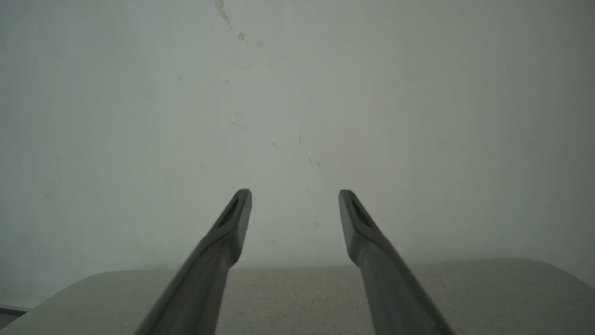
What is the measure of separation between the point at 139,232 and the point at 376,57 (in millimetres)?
805

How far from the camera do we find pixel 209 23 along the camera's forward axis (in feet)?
1.699

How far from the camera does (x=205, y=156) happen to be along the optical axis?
586 mm

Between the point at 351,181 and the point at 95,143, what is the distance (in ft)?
2.386

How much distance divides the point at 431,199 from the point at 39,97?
114.2 centimetres

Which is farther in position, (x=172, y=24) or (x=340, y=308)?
(x=172, y=24)

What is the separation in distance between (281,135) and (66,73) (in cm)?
66.4

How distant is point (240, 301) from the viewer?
39.0 cm

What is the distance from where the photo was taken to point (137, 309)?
405mm

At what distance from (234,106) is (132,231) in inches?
20.70

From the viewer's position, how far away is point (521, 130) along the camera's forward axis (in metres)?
0.437

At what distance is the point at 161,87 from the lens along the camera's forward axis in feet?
1.880

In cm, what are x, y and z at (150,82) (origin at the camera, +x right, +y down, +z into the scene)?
(-36.7, -21.2, 57.7)

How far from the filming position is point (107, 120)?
629 millimetres

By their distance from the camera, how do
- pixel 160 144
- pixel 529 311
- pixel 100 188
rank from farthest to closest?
pixel 100 188 → pixel 160 144 → pixel 529 311

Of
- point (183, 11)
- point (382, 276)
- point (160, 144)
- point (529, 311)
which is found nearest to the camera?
point (382, 276)

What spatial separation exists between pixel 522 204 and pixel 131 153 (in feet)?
3.152

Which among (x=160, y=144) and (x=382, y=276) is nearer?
(x=382, y=276)

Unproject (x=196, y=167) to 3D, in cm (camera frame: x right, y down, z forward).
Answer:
(-25.8, 0.4, 59.9)

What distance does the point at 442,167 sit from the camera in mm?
483

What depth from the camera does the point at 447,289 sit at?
35.2 centimetres

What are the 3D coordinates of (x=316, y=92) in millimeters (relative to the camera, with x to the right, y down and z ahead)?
(46, -159, 497)

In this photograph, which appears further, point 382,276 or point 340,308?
point 340,308
